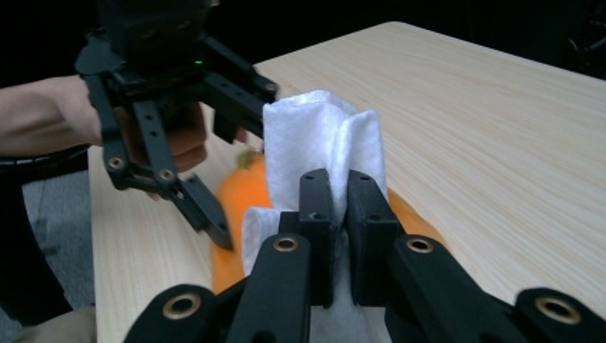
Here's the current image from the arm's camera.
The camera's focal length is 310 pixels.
distance the folded tissue at (322, 146) and the spot at pixel (449, 152)
(Unit: centimetres)
Answer: 26.3
distance the spot at pixel (448, 266) and the spot at pixel (335, 196)
(Unit: centimetres)
Answer: 4.0
distance the spot at pixel (150, 27) and the spot at pixel (20, 127)
(Unit: centimetres)
Answer: 17.4
distance the spot at pixel (57, 235) and the spot at pixel (379, 69)
(Unit: centimetres)
Answer: 139.1
Determine whether the folded tissue at (322, 146) is positioned at a distance of less than 6 cm from the camera. Yes or no?
Answer: no
The spot at pixel (57, 235) — depth (centimetres)?
Answer: 123.1
Report the depth value at the spot at pixel (448, 266). (Unit: centimetres)
Answer: 6.1
